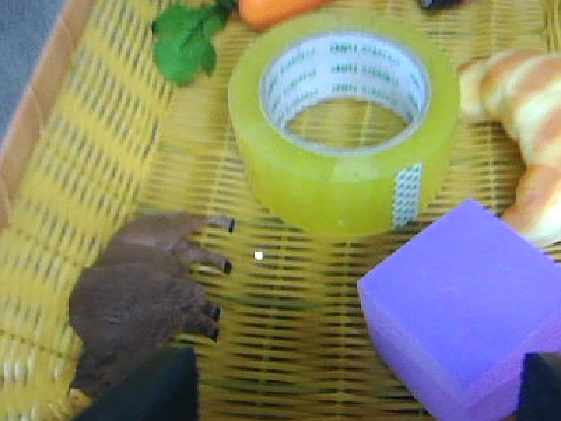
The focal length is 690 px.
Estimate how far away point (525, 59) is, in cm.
33.1
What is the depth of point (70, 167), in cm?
30.1
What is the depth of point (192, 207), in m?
0.34
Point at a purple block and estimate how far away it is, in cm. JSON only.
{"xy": [469, 298], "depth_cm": 24.6}
